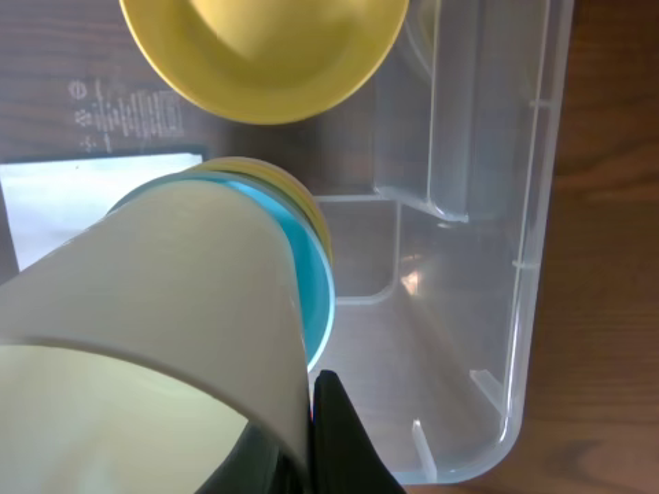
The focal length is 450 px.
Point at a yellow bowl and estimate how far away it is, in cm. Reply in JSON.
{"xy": [267, 61], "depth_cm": 22.8}
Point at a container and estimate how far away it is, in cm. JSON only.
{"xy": [422, 162], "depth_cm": 26.6}
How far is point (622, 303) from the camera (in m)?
0.29
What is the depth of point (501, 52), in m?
0.25
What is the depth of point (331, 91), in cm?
19.9
